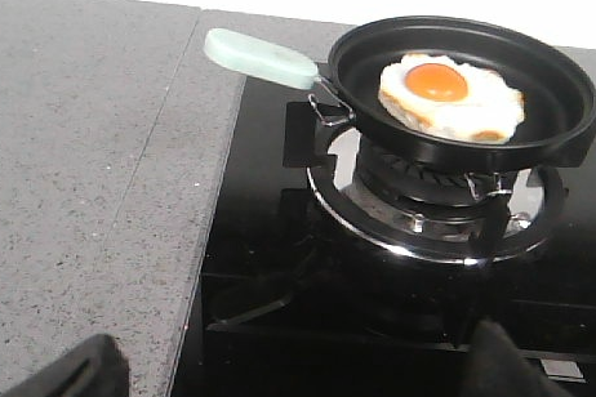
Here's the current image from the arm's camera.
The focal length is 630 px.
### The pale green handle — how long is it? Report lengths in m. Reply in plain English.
0.063 meters.

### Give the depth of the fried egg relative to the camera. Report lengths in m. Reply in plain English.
I'd say 0.392 meters.

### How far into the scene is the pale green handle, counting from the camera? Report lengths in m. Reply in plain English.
0.332 meters or so.

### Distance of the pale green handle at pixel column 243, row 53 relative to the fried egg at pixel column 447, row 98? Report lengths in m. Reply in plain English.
Roughly 0.134 meters.

